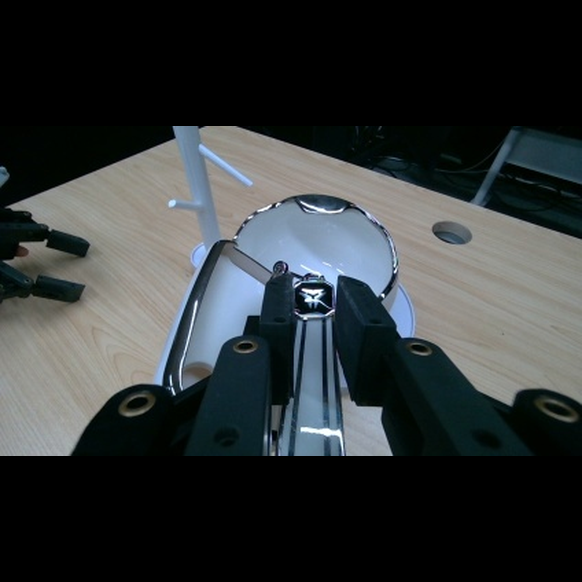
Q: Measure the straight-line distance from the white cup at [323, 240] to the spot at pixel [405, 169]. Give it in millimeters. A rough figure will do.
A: Estimated: 1798 mm.
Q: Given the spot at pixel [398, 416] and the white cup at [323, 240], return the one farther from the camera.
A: I think the white cup at [323, 240].
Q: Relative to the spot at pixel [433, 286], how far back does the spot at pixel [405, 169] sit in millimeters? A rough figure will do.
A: Around 1462 mm deeper.
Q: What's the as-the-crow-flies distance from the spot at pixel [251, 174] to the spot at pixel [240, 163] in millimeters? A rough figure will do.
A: 44 mm or so.
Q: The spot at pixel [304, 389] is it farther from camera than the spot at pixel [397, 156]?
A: no
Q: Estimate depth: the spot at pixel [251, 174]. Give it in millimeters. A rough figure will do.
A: The camera is 499 mm from the spot at pixel [251, 174].
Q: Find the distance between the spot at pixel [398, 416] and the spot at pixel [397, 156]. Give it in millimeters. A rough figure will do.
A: approx 2054 mm
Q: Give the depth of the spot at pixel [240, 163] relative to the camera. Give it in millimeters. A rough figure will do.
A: 523 mm, roughly.
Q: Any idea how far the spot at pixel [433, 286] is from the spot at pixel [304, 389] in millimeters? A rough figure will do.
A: Around 293 mm, point to point.
